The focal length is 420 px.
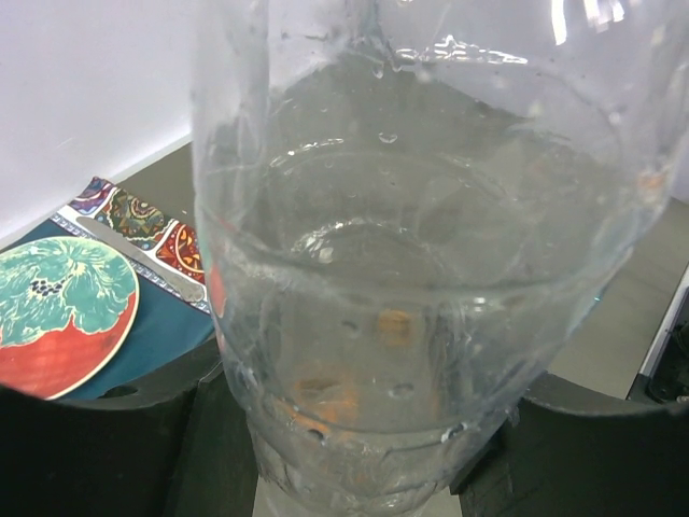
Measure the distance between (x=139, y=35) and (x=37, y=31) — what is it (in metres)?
0.121

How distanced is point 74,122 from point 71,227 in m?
0.143

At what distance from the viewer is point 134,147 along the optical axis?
0.648 metres

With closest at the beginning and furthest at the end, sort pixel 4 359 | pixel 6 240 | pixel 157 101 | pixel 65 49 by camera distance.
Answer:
pixel 4 359 < pixel 65 49 < pixel 6 240 < pixel 157 101

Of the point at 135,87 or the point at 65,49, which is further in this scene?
the point at 135,87

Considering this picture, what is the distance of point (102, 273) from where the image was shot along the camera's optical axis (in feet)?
1.677

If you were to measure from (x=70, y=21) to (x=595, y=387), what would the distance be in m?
0.752

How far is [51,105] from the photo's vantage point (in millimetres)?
530

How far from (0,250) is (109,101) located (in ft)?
0.801

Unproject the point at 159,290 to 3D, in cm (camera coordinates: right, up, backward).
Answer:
(-23.5, -3.8, -51.8)

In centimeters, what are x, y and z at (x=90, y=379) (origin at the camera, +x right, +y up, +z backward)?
(-27.6, -12.8, -44.4)

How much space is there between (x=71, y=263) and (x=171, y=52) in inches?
13.13

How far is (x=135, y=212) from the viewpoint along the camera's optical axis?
1.914 feet

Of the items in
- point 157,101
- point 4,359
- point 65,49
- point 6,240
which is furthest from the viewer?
point 157,101

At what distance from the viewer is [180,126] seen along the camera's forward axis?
69.0 cm

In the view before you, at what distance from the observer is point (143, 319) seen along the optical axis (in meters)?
0.493

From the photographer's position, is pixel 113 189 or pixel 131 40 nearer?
pixel 131 40

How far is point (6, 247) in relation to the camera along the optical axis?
1.791ft

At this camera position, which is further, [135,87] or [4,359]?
[135,87]

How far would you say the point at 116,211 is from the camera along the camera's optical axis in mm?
583

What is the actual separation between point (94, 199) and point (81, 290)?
15.8cm

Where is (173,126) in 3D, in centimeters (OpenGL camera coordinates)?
(-28.7, 21.6, -68.2)

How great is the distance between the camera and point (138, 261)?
0.541 metres
